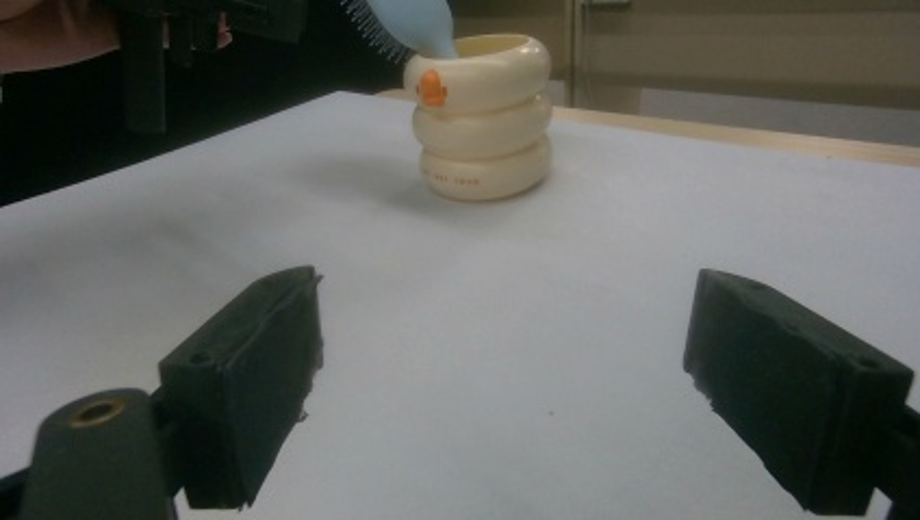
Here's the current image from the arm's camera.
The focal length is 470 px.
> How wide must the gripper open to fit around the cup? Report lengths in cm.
9.6 cm or so.
